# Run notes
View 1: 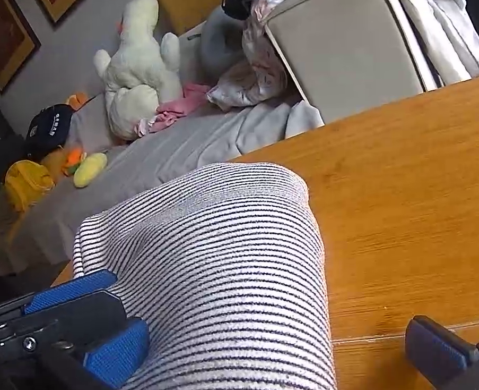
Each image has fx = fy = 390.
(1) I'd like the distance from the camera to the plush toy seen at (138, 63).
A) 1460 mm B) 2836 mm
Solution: A
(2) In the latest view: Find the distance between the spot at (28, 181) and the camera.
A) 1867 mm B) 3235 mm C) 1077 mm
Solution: A
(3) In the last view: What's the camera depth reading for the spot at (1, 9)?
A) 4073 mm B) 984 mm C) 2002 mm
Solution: C
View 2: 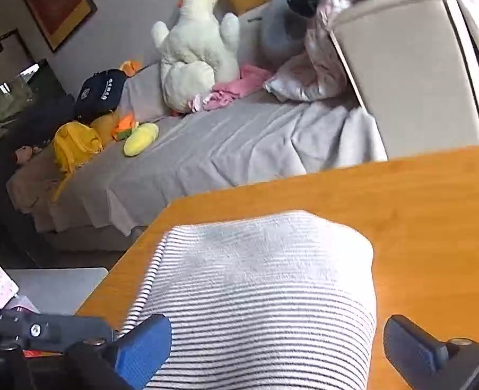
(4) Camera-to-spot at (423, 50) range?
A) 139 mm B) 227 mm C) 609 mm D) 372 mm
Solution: C
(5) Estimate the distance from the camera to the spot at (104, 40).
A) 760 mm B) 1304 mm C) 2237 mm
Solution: C
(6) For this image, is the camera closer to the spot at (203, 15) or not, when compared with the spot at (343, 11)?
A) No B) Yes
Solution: A
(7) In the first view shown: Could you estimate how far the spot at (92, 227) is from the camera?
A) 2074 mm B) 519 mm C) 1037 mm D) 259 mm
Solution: D
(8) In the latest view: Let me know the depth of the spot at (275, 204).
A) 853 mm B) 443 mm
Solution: B
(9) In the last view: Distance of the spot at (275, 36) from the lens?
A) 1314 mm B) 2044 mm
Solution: A
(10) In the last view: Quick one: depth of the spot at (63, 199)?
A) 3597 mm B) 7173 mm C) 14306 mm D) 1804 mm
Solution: D
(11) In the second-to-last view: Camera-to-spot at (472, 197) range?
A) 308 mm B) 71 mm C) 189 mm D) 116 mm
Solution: C
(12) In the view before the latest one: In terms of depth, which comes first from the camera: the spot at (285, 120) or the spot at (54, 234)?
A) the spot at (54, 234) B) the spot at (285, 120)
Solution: B
